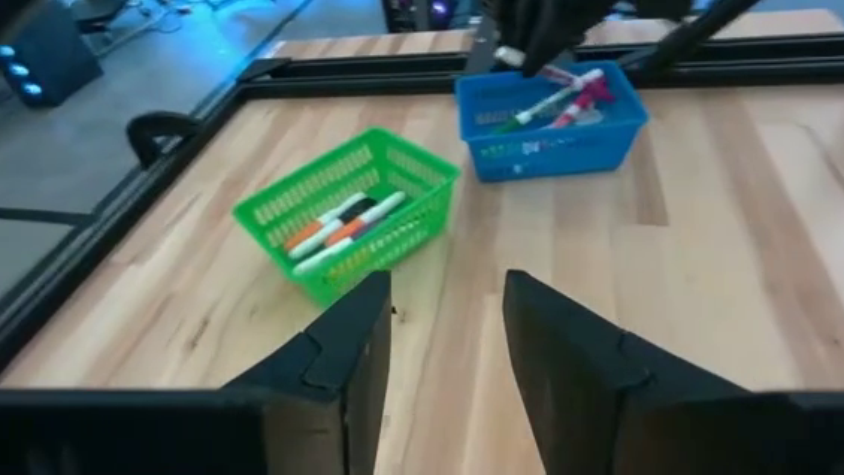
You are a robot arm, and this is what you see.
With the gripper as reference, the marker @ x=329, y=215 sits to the left.
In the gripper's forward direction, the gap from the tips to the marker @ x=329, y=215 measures 29.9 cm.
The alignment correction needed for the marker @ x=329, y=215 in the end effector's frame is 7.8 cm to the left and 9.3 cm down.
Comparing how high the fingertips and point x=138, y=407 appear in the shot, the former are higher.
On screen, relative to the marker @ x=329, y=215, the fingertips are lower.
